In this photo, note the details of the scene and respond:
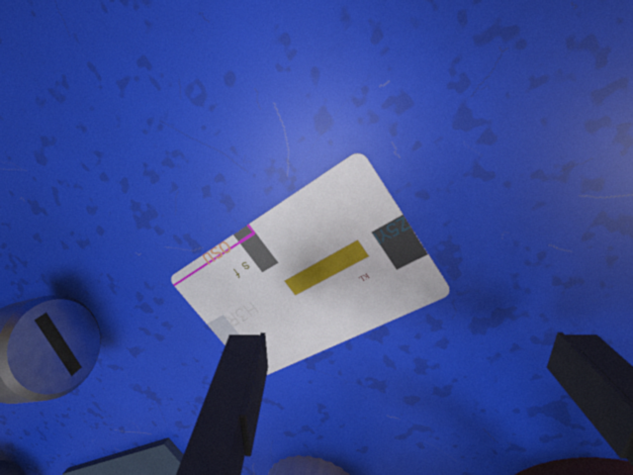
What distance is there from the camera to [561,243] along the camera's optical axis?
99mm

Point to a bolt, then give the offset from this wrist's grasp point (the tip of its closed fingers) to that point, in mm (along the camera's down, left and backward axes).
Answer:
[35, 355], offset (11, 123, -29)

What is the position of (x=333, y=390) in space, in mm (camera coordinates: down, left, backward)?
(60, -7, -138)

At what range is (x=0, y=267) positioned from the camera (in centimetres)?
14.9

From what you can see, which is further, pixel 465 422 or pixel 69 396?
pixel 69 396

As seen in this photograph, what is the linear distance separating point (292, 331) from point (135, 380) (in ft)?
0.279

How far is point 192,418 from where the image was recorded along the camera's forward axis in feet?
0.531

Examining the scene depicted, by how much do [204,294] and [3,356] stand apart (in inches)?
2.57

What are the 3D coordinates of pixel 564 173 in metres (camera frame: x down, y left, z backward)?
(-0.017, -0.065, -0.092)

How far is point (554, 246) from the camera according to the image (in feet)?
0.328

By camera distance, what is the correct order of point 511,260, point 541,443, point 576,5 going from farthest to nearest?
point 541,443 > point 511,260 > point 576,5

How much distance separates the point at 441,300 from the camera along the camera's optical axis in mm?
114

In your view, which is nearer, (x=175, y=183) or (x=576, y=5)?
(x=576, y=5)

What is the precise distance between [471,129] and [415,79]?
20 mm

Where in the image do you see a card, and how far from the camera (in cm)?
[316, 268], 11.7 cm

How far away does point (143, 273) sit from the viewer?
0.441 feet

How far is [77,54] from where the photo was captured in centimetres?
10.7

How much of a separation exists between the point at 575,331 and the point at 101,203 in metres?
0.164

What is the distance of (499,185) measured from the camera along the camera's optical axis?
97 mm
